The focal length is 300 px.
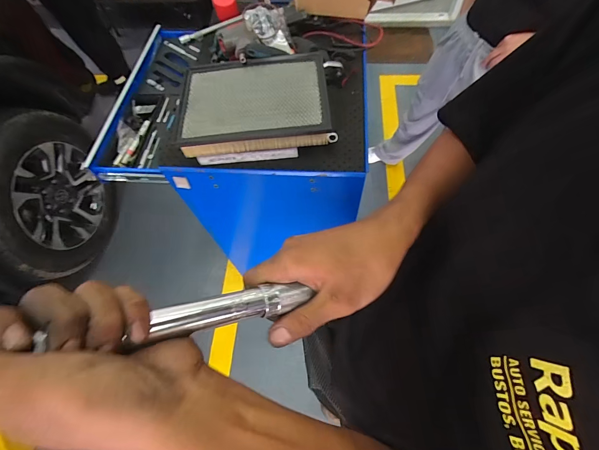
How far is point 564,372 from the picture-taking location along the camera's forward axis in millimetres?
162

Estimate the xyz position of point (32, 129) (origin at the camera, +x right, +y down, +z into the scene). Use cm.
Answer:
(-111.8, -40.1, 127.5)

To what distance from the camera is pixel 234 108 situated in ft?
2.07

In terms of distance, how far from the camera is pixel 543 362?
0.568 feet

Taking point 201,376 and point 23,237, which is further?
point 23,237

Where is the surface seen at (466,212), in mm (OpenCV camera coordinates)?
(144, -11, 254)

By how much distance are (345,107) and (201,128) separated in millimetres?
350

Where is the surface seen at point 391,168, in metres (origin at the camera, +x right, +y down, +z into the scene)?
(0.565, -0.345, 1.811)

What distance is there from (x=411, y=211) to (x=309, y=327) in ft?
0.46

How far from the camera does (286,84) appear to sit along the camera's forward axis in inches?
26.04

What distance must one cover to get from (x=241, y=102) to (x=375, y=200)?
4.958ft

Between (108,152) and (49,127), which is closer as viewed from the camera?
(108,152)

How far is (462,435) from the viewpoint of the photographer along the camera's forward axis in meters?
0.23

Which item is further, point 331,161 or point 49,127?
point 49,127

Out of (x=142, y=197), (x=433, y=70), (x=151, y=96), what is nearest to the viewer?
(x=151, y=96)

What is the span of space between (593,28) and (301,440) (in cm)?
34.7

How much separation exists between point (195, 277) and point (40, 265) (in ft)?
2.59

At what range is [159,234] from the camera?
1825mm

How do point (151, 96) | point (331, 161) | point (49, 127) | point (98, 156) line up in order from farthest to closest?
point (49, 127)
point (151, 96)
point (98, 156)
point (331, 161)

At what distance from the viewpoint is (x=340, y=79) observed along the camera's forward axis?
759 mm

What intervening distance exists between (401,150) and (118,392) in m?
1.67

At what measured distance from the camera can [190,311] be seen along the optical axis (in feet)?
0.70

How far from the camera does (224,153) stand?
647 millimetres
